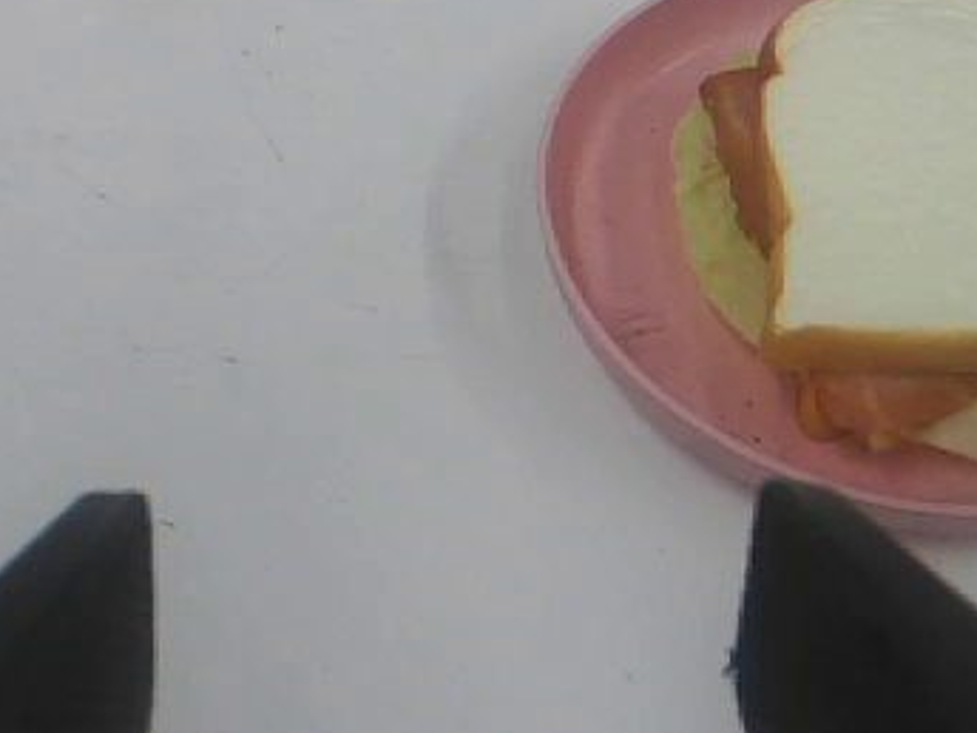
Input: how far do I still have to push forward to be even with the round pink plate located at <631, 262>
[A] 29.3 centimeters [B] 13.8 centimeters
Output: A
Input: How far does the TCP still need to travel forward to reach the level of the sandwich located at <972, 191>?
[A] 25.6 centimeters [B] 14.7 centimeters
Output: A
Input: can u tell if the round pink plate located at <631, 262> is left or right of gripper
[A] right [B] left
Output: A
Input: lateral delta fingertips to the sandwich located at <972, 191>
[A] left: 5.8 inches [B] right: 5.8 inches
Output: B
